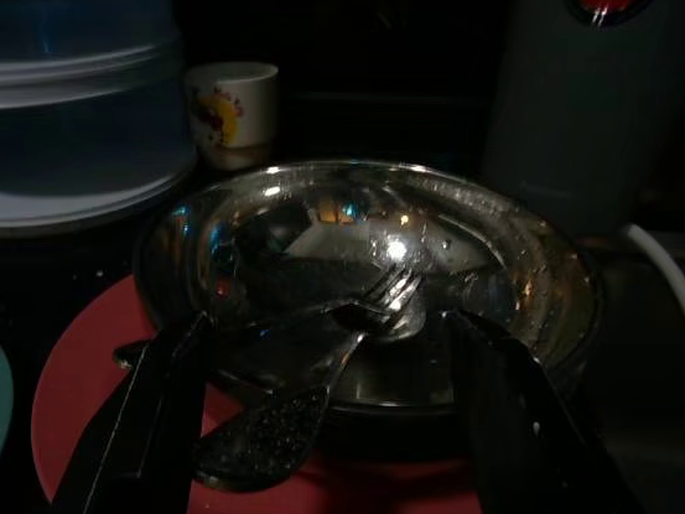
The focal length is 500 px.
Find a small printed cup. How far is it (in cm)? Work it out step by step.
Location: (232, 110)
Edges: (190, 116), (275, 116)
Apparent span = 275 - 190 = 85 px
Real span ≈ 7.6 cm
Distance = focal length * real span / apparent span = 500 * 7.6 / 85 = 44.7 cm
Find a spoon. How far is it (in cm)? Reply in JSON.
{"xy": [290, 400], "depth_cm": 10.6}
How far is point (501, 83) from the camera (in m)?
0.346
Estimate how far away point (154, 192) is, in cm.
39.6
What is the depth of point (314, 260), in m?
0.219
